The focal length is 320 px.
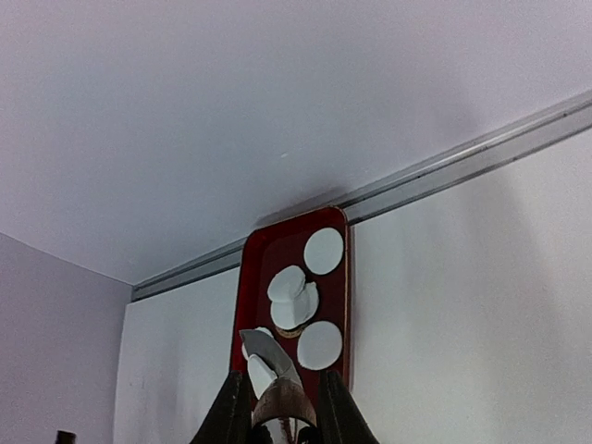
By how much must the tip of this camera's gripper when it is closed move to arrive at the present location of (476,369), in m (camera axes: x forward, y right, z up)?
(0.119, 0.152, -0.070)

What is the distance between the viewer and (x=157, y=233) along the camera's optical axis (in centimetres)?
50.5

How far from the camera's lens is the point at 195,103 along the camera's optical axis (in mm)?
275

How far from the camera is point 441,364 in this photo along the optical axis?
0.235 m

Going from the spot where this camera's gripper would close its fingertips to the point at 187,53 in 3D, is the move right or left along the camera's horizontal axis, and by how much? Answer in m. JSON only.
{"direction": "left", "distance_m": 0.086}

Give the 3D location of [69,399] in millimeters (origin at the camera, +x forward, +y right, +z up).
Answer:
(525, -496, -398)

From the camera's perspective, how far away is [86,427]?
52.5cm

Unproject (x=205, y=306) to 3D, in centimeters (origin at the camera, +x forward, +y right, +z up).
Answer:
(48.7, -13.4, -13.4)

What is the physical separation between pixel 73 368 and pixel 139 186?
1.691 feet

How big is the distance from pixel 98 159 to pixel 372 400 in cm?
40.1

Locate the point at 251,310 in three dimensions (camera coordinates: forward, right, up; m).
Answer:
(0.404, -0.050, -0.114)

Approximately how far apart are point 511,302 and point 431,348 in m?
0.081

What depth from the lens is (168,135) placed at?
12.21 inches

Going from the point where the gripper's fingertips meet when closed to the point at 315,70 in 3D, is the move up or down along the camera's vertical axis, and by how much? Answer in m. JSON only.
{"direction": "up", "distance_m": 0.179}

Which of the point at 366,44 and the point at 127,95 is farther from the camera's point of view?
the point at 127,95

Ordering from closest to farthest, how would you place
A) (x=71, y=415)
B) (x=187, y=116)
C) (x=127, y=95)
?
(x=127, y=95) < (x=187, y=116) < (x=71, y=415)

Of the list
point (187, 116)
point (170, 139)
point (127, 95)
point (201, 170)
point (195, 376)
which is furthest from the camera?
point (195, 376)

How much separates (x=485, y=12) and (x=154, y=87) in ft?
0.953

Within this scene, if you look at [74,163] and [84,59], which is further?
[74,163]

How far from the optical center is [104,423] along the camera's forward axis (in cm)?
56.3

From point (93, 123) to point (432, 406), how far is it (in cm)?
42.5

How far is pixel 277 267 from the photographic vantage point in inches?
16.15

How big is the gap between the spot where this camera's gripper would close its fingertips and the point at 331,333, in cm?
23.2

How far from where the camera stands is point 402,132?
1.013 feet

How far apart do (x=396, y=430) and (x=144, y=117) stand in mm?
381

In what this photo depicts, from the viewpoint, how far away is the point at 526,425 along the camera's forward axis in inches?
6.44

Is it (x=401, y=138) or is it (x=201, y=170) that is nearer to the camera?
(x=401, y=138)
